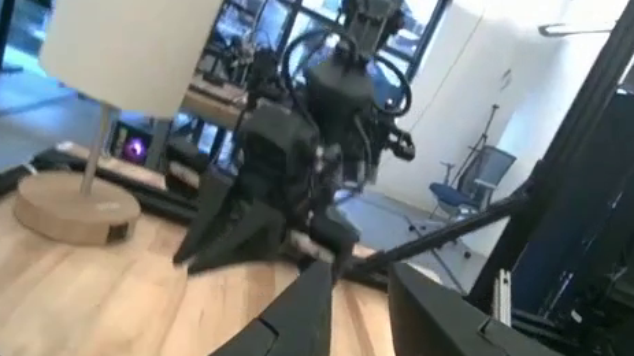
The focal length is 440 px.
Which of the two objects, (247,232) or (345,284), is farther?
(345,284)

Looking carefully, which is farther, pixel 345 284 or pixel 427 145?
pixel 427 145

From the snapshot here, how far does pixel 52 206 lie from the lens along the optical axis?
20.17 inches

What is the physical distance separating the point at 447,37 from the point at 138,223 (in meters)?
4.35

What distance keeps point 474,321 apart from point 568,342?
0.90 metres

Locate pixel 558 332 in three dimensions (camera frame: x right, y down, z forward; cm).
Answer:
(46.6, 29.7, 83.0)

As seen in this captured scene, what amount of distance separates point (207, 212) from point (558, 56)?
4.71 meters

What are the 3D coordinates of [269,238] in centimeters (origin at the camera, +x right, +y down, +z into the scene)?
(-3.8, 4.9, 35.2)

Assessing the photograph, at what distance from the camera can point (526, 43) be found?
429.9 centimetres

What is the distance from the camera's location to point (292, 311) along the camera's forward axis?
7.6cm

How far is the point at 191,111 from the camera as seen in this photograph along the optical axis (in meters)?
1.85

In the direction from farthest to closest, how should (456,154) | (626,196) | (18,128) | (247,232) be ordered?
(456,154)
(18,128)
(626,196)
(247,232)

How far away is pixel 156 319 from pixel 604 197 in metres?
2.69

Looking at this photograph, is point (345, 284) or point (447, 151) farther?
point (447, 151)

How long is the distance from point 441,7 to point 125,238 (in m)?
4.47

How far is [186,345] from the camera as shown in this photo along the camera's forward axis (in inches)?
16.70

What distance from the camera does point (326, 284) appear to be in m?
0.09

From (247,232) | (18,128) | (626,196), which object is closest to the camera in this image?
(247,232)

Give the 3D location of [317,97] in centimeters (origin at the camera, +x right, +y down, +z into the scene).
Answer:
(0.0, -6.8, 38.5)

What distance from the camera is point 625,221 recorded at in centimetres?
227.7

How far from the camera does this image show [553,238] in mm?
2655

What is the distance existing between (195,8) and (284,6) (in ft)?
12.18

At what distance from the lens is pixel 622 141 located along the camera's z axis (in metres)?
2.52
